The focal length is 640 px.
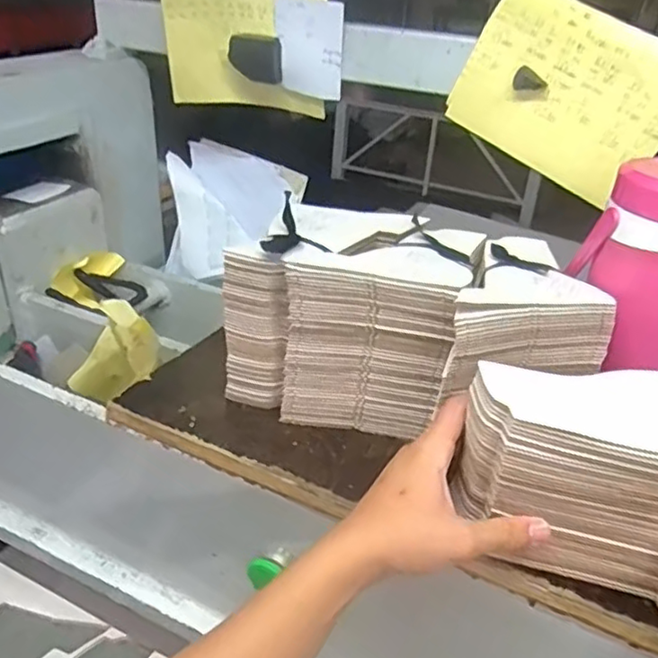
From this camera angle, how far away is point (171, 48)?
2.712 feet

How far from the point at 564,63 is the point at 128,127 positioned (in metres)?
0.61

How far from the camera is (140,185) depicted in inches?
39.83

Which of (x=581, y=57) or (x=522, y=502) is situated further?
(x=581, y=57)

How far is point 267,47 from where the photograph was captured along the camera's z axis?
797mm

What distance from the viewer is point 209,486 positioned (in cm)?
87.3

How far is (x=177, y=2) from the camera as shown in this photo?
795mm

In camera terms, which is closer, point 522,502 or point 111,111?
point 522,502

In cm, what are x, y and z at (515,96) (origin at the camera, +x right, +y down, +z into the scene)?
(20.3, -25.3, 70.3)

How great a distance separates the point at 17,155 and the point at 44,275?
0.507ft

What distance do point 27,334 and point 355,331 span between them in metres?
0.53

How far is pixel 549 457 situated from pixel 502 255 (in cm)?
21.8

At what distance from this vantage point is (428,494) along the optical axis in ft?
1.35

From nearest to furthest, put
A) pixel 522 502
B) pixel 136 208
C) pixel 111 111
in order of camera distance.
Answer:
pixel 522 502 < pixel 111 111 < pixel 136 208

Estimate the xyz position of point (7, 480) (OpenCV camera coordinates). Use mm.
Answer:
(-411, 194, 825)

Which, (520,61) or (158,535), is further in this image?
(158,535)

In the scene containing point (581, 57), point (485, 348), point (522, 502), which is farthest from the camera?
point (581, 57)

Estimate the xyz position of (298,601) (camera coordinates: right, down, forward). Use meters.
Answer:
(-0.017, 0.157, 0.371)

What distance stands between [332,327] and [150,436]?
0.612 ft

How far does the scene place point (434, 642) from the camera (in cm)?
67.8

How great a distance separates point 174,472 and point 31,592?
215 mm

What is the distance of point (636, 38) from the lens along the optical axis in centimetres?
62.4

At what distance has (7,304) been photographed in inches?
32.40
